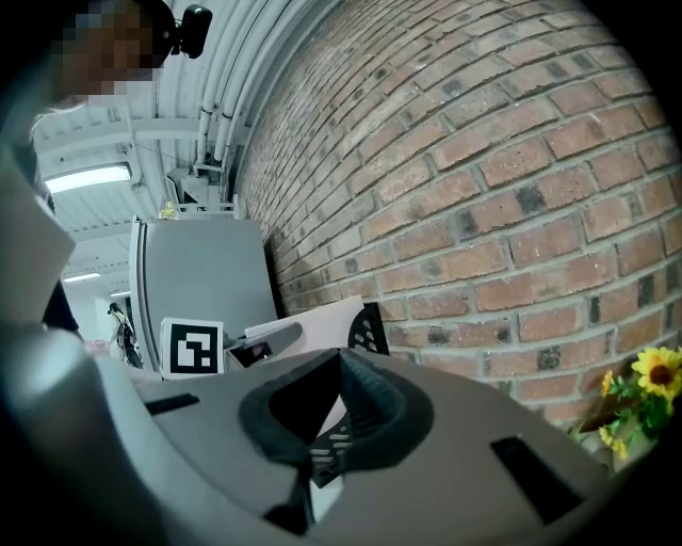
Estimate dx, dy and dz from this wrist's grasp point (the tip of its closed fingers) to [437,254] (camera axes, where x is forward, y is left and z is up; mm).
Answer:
(138, -171, 80)

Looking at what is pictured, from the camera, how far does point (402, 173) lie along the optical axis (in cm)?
26.6

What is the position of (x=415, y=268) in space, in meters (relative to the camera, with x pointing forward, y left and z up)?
(0.278, -0.138, 0.004)

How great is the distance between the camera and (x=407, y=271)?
0.290 meters

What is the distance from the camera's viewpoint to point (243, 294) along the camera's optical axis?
0.583 meters

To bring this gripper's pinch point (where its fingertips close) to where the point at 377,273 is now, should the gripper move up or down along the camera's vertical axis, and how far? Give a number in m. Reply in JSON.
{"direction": "up", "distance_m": 0.046}

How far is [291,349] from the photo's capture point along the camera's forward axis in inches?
9.12

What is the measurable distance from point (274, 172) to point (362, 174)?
0.582m

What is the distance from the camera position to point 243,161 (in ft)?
4.100

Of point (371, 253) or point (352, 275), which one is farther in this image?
point (352, 275)

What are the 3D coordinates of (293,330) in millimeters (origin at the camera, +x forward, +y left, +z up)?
(233, 70, -91)

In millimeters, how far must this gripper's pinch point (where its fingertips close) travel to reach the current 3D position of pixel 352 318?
213

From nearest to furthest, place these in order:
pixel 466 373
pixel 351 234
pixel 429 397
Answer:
pixel 429 397 → pixel 466 373 → pixel 351 234

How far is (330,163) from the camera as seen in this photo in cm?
40.1

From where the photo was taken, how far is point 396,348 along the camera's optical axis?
0.322 m

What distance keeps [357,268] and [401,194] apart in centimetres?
18.8

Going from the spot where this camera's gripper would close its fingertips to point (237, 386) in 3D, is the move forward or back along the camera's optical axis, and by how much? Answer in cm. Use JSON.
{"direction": "back", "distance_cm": 5.4}

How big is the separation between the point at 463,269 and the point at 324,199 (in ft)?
1.264

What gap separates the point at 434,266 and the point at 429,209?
0.317ft

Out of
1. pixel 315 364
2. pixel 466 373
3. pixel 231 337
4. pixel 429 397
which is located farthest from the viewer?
pixel 231 337

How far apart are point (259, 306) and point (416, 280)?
59.2cm

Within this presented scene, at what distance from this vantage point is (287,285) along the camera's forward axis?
0.699 meters

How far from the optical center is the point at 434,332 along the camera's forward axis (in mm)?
260

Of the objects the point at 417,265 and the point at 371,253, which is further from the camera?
the point at 371,253

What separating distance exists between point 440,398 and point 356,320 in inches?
10.61

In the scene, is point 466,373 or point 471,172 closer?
point 471,172

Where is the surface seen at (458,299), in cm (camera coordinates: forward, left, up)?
(22.5, -19.4, -4.7)
